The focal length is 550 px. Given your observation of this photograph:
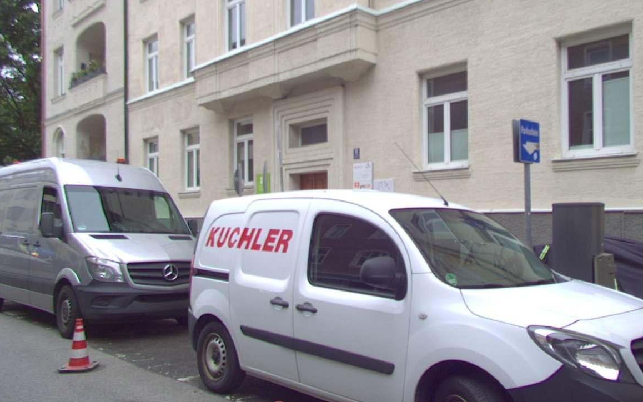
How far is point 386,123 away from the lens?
12.0 m

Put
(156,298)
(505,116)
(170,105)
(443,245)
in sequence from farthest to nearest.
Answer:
(170,105) > (505,116) > (156,298) > (443,245)

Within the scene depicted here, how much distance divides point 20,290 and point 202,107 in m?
8.98

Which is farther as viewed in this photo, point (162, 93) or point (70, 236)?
point (162, 93)

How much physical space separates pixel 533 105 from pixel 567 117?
1.98 ft

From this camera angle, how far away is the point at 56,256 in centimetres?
787

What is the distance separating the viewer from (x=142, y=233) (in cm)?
819

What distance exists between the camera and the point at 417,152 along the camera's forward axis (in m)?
11.4

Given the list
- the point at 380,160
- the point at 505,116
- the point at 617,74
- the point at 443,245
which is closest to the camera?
the point at 443,245

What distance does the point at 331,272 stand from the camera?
14.0ft

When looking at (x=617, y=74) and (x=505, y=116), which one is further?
(x=505, y=116)

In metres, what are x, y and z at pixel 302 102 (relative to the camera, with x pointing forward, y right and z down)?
(13.99, -0.46, -2.40)

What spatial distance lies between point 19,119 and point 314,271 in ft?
160

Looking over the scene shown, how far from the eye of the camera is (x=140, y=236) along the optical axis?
25.9 ft

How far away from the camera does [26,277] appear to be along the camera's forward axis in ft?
28.2

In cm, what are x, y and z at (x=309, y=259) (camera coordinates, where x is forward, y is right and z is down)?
(413, -9, 42)

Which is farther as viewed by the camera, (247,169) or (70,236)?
(247,169)

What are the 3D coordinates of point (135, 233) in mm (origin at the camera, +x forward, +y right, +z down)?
(8015, -2607, 446)

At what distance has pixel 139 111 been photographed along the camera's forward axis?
69.3 feet

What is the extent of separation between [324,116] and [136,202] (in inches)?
210

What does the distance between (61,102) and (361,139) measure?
2003cm

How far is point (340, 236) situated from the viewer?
4055mm

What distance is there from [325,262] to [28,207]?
254 inches
